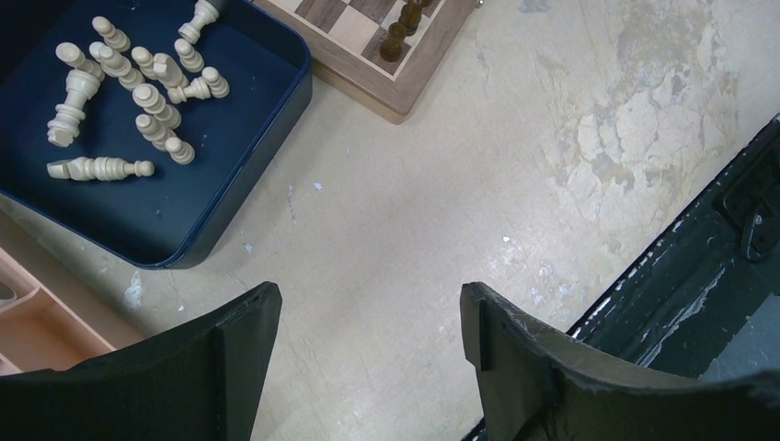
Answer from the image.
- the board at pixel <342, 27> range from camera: 30.7 cm
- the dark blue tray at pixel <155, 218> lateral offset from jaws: 16.9 cm to the left
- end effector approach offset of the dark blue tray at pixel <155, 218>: 11.7 cm
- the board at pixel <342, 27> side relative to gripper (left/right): Left
